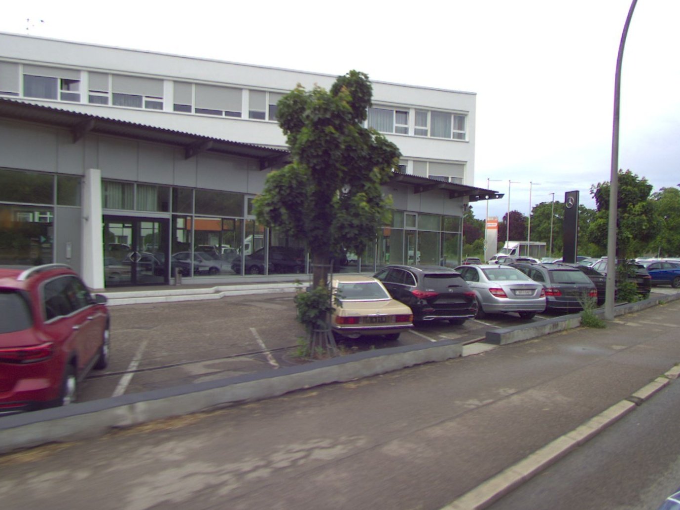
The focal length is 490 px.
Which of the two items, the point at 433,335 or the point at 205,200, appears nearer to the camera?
the point at 433,335

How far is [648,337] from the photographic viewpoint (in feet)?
32.4

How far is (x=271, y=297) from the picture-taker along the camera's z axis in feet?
56.2

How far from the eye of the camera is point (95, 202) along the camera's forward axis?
14.4 m

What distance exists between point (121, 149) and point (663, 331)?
15.3m

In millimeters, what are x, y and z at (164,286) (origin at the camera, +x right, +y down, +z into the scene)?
(-5945, 1038, 16074)

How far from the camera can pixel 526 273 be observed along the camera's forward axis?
14250 millimetres

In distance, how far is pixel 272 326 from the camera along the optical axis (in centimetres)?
1177

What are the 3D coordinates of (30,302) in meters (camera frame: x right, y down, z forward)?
(-2.89, 0.43, 4.30)

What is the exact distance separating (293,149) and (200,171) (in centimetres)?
1099

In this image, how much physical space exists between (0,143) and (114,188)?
3.50 metres

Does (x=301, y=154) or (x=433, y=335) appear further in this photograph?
(x=433, y=335)

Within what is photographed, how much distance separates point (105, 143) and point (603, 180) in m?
18.8

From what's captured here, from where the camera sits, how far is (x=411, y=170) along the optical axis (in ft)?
96.4

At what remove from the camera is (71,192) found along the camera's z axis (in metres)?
15.7

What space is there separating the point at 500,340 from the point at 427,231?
26.5 meters

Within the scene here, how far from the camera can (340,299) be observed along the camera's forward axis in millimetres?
10367

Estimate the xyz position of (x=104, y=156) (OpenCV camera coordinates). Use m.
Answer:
(-7.59, -3.07, 15.12)

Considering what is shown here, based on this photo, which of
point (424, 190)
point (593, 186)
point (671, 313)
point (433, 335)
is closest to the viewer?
point (433, 335)

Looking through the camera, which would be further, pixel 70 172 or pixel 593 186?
pixel 593 186

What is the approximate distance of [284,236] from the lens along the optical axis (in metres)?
8.36

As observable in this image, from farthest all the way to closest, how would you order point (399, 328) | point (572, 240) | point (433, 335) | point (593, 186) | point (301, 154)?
point (572, 240), point (593, 186), point (433, 335), point (399, 328), point (301, 154)

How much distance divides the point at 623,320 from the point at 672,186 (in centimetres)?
6537
